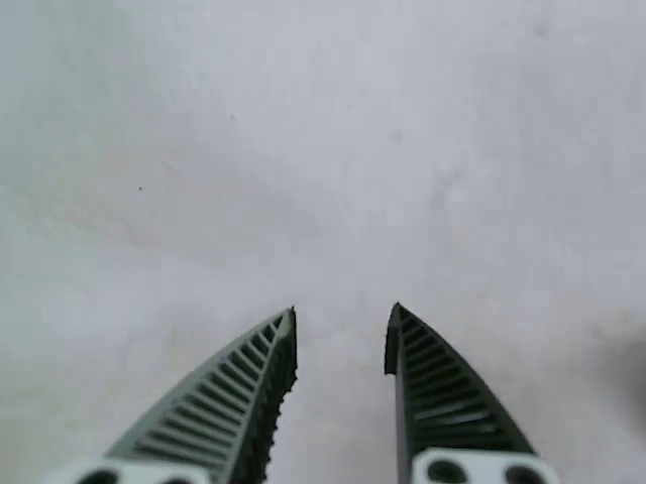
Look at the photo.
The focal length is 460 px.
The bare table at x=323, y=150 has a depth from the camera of 13.8 centimetres.
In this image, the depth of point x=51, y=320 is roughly 14.5 centimetres.
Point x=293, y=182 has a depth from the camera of 13.9 centimetres.
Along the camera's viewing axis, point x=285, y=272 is 14.4 centimetres out.
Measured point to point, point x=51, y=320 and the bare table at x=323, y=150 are 10.0 centimetres apart.
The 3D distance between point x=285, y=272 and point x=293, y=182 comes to 2.9 centimetres.
